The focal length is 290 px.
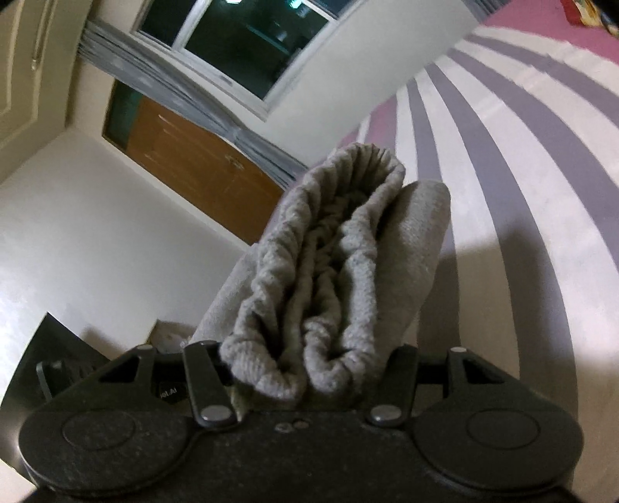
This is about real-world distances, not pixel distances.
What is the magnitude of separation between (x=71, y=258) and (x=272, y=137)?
1.915 m

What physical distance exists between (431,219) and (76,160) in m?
3.178

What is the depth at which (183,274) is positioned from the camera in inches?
95.78

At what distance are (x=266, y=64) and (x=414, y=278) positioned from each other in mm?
2108

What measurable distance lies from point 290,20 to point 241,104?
0.734 metres

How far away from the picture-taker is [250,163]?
2.195 metres

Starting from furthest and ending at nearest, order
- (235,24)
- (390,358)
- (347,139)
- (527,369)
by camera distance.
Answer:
(235,24) → (347,139) → (527,369) → (390,358)

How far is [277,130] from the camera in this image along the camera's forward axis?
1954 millimetres

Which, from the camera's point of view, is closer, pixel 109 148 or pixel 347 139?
pixel 347 139

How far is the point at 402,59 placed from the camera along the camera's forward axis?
135.4 cm

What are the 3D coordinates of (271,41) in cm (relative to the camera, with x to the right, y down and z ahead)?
(-23.6, -150.7, 152.1)

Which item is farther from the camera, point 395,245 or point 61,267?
point 61,267

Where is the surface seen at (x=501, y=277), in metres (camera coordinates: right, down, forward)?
(0.184, 0.014, 0.223)

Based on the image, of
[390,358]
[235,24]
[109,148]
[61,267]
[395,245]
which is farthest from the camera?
[109,148]

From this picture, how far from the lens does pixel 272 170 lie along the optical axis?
6.695 feet

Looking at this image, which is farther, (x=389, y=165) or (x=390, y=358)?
(x=389, y=165)

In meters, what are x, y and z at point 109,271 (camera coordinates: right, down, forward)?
(-1.631, 0.079, 1.979)

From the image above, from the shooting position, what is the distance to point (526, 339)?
0.169 metres

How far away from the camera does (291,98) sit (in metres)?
1.749

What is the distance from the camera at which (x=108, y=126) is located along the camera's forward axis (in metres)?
2.111

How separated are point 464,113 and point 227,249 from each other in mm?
2660

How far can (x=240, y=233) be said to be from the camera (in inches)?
113.06

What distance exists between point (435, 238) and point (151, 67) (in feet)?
7.616
